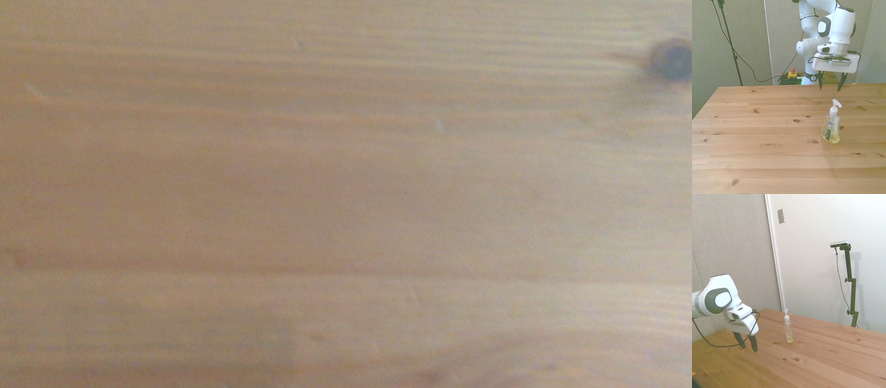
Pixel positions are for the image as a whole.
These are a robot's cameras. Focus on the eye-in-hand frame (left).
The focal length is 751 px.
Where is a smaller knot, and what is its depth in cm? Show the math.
Position in the image: (672, 59)
Opposite edges: (673, 39), (673, 81)
Apparent span = 81 − 39 = 42 px
Real span ≈ 1.4 cm
Depth = focal length × real span / apparent span = 751 × 1.4 / 42 = 25.0 cm
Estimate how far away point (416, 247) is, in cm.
22.8
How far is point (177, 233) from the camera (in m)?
0.22
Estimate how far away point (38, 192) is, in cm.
21.8
